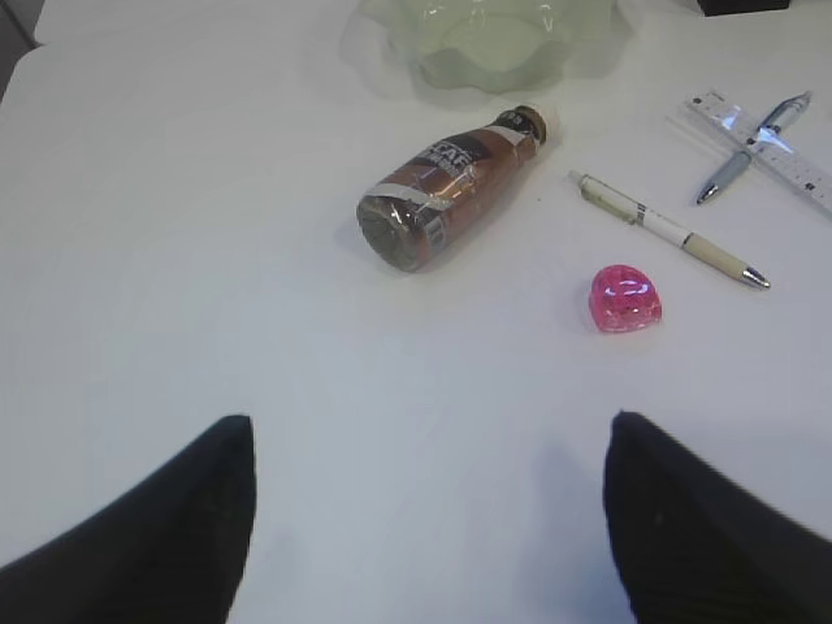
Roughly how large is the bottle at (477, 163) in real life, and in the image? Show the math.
Real size ≈ 15.7 cm
Endpoints: (371, 247), (543, 113)
Apparent size = √((543 − 371)² + (247 − 113)²) = 218 px
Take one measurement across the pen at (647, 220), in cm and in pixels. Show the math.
Real size ≈ 14.8 cm
Endpoints: (570, 178), (768, 287)
Apparent size = √((768 − 570)² + (287 − 178)²) = 226 px
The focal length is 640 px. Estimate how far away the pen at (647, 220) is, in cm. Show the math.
Depth = focal length × real size ÷ apparent size = 640 × 14.8 ÷ 226 = 41.9 cm
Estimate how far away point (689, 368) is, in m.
0.368
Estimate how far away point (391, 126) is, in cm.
52.0
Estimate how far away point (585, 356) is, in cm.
37.9
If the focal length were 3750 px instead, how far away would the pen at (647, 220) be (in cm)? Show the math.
Depth = focal length × real size ÷ apparent size = 3750 × 14.8 ÷ 226 = 245.6 cm
